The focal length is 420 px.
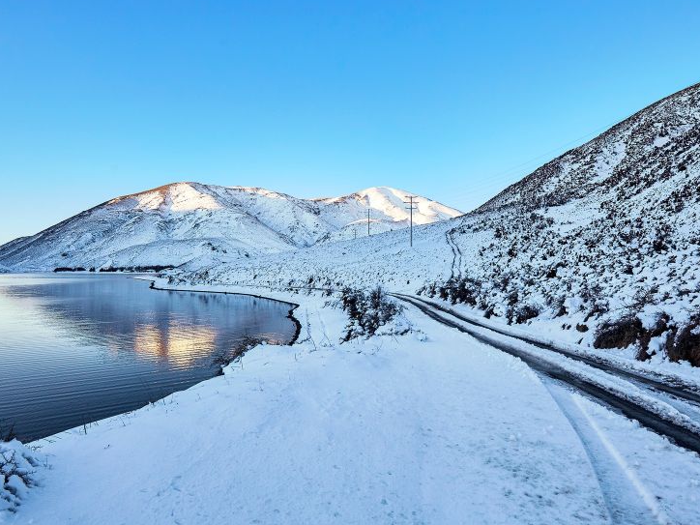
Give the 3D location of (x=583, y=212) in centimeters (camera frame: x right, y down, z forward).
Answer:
(2452, -524, 4271)

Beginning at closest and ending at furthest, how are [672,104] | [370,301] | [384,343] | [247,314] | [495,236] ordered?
[384,343] < [370,301] < [247,314] < [495,236] < [672,104]

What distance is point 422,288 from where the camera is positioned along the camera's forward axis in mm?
39533

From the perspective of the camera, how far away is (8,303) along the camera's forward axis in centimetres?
4852

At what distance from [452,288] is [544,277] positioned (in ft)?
25.7

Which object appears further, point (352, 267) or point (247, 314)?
point (352, 267)

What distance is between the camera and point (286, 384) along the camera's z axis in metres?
10.00

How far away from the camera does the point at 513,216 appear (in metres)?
58.0

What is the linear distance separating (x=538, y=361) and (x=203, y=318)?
31198mm

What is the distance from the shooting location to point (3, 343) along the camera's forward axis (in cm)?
2506

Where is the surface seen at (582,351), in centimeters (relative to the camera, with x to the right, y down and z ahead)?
(775, 297, 1356)

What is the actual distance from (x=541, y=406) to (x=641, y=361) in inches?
254

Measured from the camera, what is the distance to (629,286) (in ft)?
58.1

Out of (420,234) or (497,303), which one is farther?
(420,234)

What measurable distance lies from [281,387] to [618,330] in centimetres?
1169

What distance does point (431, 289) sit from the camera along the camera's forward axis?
3699 cm

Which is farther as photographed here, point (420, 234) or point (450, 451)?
point (420, 234)

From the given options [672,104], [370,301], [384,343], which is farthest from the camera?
[672,104]

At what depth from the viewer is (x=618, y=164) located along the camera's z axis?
5688 centimetres

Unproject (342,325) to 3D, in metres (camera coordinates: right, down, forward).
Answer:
(-0.44, 4.29, 28.39)

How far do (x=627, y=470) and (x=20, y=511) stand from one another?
7.43m

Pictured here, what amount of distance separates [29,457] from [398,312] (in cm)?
1855

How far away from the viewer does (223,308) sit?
4460 cm
